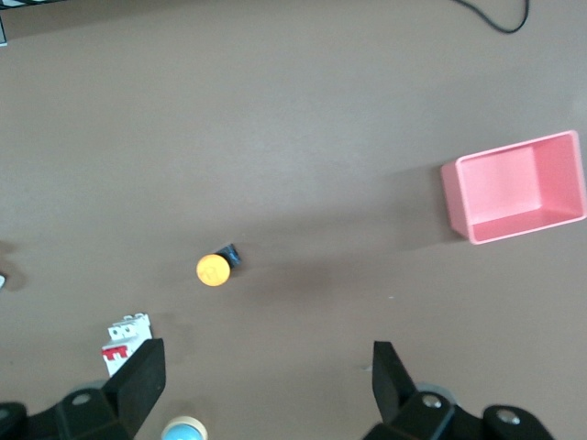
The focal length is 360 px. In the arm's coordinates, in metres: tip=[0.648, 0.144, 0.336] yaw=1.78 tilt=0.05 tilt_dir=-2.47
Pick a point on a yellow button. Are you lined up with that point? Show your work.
Yellow button: at (213, 269)
Going straight down, the gripper lands at: (291, 246)
Error right in the picture ≈ -0.091 m
Error up in the picture ≈ -0.016 m
Picture right, in the arm's axes = (cos(yaw), sin(yaw)) = (cos(1.78), sin(1.78)) = (-0.208, 0.978)
Picture up, in the arm's axes = (-sin(yaw), cos(yaw)) = (-0.978, -0.208)
Move = error right × picture right + error up × picture up = -0.091 × (-0.208, 0.978) + (-0.016) × (-0.978, -0.208) = (0.035, -0.086) m
Goal = tip + move = (0.648, 0.144) + (0.035, -0.086) = (0.683, 0.058) m
Distance to move = √(0.035² + (-0.086)²) = 0.093 m
Lined up (within 0.02 m)? 0.093 ≥ 0.02, so no
